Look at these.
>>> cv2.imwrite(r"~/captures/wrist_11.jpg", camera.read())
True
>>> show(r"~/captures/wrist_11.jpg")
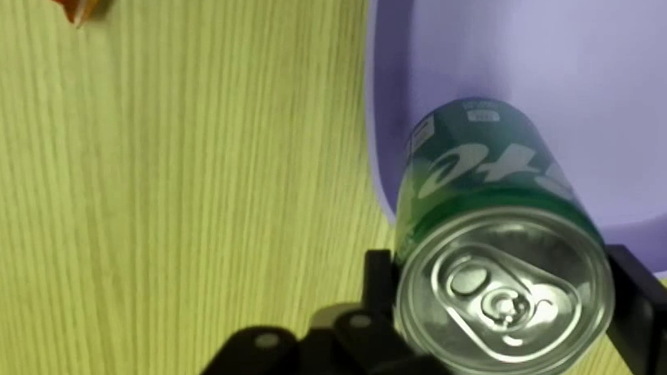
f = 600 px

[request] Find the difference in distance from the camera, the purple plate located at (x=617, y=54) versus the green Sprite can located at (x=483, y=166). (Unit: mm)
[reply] 91
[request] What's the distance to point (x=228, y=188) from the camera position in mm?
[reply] 289
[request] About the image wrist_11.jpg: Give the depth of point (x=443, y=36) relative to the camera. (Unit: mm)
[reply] 251
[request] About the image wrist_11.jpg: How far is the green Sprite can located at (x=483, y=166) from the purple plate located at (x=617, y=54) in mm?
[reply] 133
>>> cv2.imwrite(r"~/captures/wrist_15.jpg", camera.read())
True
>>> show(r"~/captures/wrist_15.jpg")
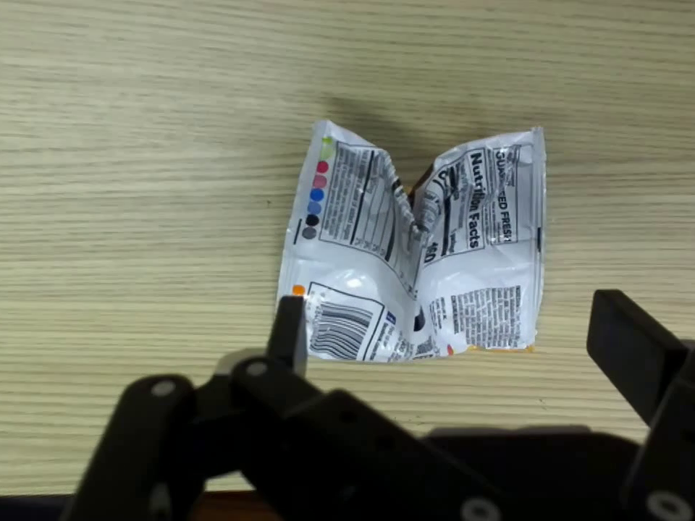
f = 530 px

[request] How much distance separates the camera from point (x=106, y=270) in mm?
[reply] 252
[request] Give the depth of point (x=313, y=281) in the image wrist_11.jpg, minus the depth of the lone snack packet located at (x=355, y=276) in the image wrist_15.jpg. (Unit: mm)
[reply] 72
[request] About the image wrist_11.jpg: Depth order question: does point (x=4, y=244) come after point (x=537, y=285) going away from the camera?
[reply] yes
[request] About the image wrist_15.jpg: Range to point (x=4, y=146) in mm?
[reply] 227
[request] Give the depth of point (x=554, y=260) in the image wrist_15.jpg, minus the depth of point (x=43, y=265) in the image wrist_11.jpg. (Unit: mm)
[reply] -51
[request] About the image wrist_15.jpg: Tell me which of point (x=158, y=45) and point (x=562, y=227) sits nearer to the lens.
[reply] point (x=158, y=45)
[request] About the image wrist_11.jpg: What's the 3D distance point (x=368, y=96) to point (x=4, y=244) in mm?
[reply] 201
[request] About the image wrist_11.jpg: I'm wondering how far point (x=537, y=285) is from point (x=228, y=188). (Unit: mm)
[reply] 181
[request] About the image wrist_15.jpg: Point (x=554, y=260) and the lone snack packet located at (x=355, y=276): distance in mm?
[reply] 103
